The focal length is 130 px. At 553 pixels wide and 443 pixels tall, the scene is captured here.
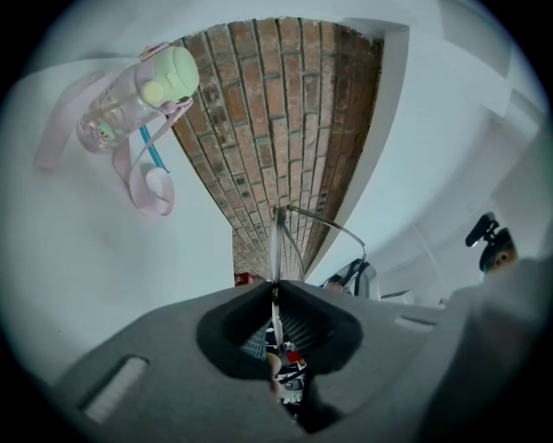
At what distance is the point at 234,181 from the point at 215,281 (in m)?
0.396

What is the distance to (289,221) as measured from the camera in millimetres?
882

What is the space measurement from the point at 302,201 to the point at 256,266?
112.3 centimetres

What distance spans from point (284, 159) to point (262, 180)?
129 millimetres

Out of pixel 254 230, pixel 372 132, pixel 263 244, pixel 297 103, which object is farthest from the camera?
pixel 263 244

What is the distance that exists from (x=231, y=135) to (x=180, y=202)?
0.258 meters

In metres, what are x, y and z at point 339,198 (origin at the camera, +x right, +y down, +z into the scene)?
(0.397, -0.138, 0.787)

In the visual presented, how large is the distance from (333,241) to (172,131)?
47.17 inches

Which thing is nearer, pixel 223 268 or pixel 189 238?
pixel 189 238

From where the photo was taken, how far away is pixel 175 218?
0.291 metres

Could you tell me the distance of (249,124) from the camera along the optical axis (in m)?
0.348

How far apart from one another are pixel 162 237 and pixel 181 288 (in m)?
0.132

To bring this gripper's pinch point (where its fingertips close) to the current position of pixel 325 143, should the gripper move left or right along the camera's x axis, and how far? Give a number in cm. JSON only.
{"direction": "right", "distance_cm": 18.3}

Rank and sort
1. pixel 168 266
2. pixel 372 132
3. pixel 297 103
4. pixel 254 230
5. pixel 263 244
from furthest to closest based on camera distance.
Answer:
pixel 263 244 → pixel 254 230 → pixel 372 132 → pixel 297 103 → pixel 168 266

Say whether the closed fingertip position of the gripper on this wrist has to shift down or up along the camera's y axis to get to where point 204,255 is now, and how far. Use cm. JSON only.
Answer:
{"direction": "down", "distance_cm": 6.7}

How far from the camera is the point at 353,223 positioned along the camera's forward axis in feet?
2.607

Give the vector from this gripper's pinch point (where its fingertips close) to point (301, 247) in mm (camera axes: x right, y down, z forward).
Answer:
(252, 234, 1239)

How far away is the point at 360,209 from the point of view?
65.9cm

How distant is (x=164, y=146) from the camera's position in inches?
10.03

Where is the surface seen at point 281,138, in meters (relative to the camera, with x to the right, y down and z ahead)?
(0.013, -0.286, 0.411)

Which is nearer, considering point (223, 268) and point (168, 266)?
point (168, 266)

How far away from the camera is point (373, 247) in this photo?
1561mm

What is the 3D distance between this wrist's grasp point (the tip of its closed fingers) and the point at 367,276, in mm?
114

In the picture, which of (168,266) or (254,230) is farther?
(254,230)

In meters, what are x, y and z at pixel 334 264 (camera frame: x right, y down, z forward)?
(0.814, 0.631, 1.710)

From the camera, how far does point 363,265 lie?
148 millimetres

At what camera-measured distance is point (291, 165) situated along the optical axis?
0.518 m
